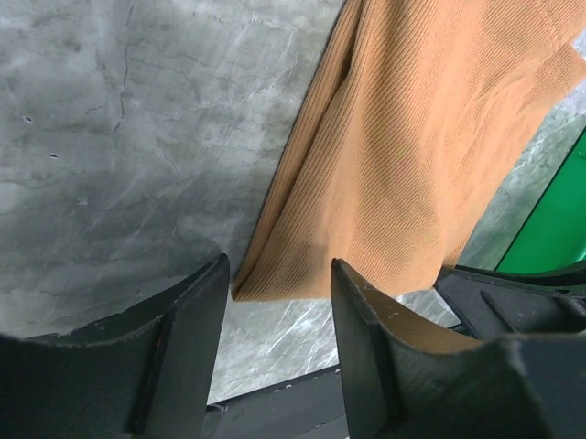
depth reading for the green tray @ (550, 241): 37.1 centimeters
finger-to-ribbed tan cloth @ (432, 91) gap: 9.3 centimeters
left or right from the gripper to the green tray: Right
